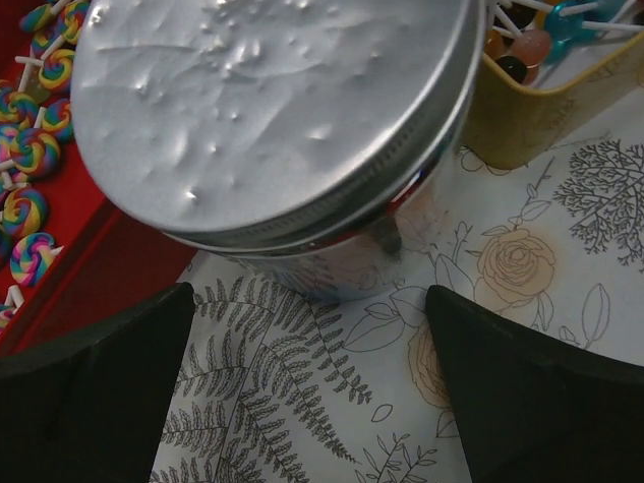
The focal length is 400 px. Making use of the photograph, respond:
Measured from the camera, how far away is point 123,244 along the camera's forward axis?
142 millimetres

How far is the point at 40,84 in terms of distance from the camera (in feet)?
0.717

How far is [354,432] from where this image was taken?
0.148 meters

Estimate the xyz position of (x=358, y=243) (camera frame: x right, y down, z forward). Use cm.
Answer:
(0.8, 0.0, 8.7)

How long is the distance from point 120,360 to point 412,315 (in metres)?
0.103

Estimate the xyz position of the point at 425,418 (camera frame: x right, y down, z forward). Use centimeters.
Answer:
(3.8, 6.4, 14.4)

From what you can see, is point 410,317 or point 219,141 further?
point 410,317

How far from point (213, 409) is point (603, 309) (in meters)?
0.153

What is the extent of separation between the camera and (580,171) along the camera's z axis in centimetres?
15.4

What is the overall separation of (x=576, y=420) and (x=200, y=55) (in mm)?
93

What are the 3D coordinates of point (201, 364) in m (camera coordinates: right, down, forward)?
(-0.051, 0.052, 0.168)

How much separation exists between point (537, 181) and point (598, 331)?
2.32 inches

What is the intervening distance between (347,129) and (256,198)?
0.018m

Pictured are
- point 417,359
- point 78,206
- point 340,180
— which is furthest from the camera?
point 78,206

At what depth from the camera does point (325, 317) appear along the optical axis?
0.161 m

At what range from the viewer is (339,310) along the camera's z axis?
6.33 inches

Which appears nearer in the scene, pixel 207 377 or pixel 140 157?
pixel 140 157

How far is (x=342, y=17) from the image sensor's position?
0.066 meters

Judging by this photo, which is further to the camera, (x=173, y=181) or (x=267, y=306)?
(x=267, y=306)

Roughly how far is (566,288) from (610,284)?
0.048 feet

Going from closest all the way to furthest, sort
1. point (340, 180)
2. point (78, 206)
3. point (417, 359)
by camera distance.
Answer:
point (340, 180) < point (417, 359) < point (78, 206)

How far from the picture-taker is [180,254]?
0.566 feet

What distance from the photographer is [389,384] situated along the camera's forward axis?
0.150 meters
